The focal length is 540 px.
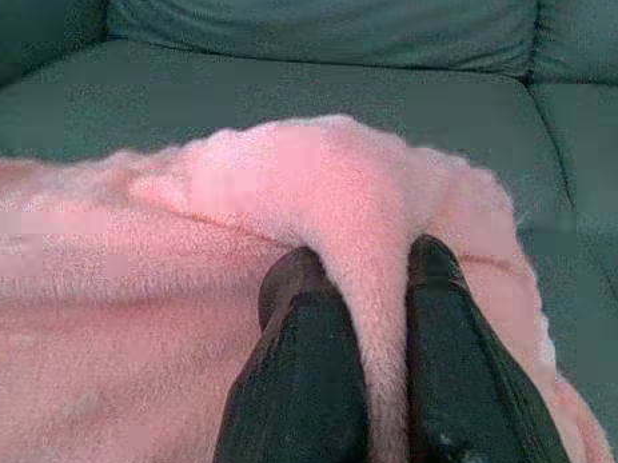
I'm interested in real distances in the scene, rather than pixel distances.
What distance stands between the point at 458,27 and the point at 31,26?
43.6cm

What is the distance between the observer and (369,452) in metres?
0.061

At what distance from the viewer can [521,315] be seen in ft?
0.376

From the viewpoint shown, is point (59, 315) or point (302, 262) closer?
point (302, 262)

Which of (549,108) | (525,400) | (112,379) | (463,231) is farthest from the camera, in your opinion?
(549,108)

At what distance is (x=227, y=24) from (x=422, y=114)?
23.7 cm

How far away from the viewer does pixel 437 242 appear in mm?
83

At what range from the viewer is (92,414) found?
0.092 m

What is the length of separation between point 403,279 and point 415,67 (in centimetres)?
54.3

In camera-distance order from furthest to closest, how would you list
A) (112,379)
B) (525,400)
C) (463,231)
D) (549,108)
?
(549,108) → (463,231) → (112,379) → (525,400)

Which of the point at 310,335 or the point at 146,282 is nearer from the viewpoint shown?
the point at 310,335

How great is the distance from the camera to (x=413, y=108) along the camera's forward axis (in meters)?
0.493

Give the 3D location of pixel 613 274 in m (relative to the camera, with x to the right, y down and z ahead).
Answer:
(0.198, 0.028, 0.340)

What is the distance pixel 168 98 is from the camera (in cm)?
49.3

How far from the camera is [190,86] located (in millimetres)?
517

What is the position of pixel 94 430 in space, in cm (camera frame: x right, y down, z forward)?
(-3.6, 3.3, 9.0)

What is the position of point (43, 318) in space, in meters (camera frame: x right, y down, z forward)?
(-0.052, 0.017, 0.105)

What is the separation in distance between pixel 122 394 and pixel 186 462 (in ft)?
0.058

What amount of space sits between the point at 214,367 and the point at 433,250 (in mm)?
45

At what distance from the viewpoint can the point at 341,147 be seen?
94mm

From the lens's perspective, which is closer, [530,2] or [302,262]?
[302,262]

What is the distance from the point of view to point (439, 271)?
0.074m

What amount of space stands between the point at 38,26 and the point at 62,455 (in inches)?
22.36
